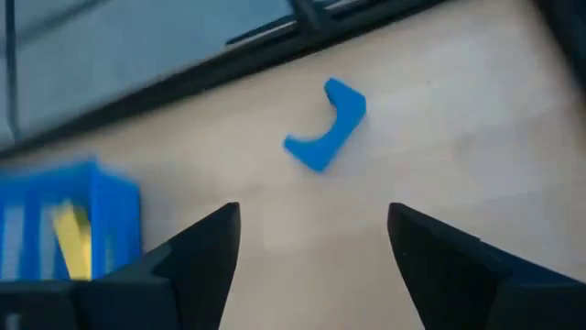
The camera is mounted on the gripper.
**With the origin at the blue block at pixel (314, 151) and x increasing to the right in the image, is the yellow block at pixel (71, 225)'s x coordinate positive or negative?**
negative

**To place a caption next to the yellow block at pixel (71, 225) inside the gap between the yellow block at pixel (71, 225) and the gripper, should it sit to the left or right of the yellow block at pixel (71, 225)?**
right

